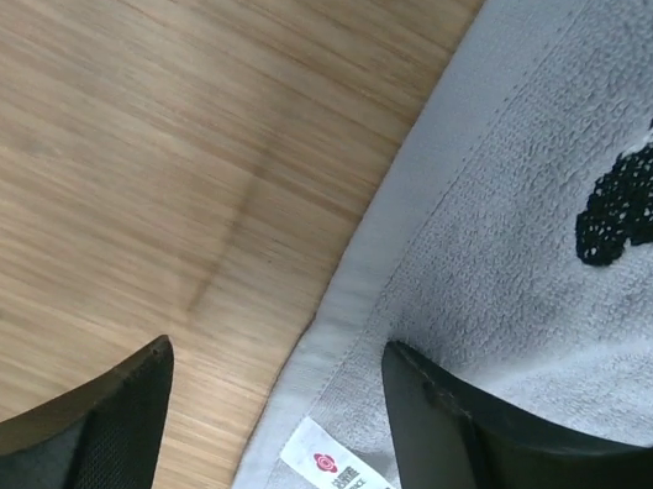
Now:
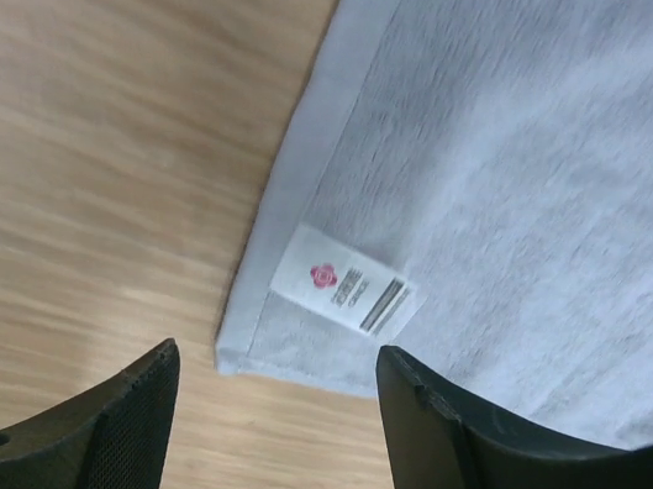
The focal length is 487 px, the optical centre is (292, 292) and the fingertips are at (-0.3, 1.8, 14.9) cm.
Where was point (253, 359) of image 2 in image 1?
out of view
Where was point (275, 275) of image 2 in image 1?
[284, 450]
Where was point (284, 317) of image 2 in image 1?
[292, 480]
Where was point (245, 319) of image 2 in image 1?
[257, 474]
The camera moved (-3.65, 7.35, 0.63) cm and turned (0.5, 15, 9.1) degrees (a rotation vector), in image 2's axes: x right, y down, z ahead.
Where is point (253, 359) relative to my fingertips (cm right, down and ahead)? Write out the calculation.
In image 1: out of view, so can't triangulate
Depth: about 19.9 cm
Right of the camera = (x - centre x) * depth / focal length = (253 - 292) * 19.9 / 487 = -1.6 cm
Down from the camera = (y - centre y) * depth / focal length = (359 - 292) * 19.9 / 487 = 2.7 cm
Offset = (right, down, depth) - fingertips = (-1.6, 2.7, 19.9) - (-0.3, 1.8, 14.9) = (-1.3, 0.9, 5.0) cm
Would closing now pinch that exact spot? no
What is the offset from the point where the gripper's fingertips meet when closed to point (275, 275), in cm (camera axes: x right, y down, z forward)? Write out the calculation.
In image 1: (284, 450)
Lens distortion: small
Corrected for the turn = (284, 450) rotated by (-0.5, -15, -9.1) degrees = (180, 470)
Parallax in y = 470 - 275 = 195 px
Pixels from centre = 470 - 292 = 178 px
Depth = (focal length * move down - pixels from centre * move ahead) / parallax = (487 * 7.35 - 178 * 0.63) / 195 = (3579.45 - 112.14) / 195 = 3467.31 / 195 = 17.8 cm
Right of the camera = (x - centre x) * depth / focal length = (275 - 292) * 17.8 / 487 = -0.6 cm
Down from the camera = (y - centre y) * depth / focal length = (275 - 292) * 17.8 / 487 = -0.6 cm
Offset = (right, down, depth) - fingertips = (-0.6, -0.6, 17.8) - (-0.3, 1.8, 14.9) = (-0.3, -2.4, 2.9) cm
Would closing now pinch that exact spot? no
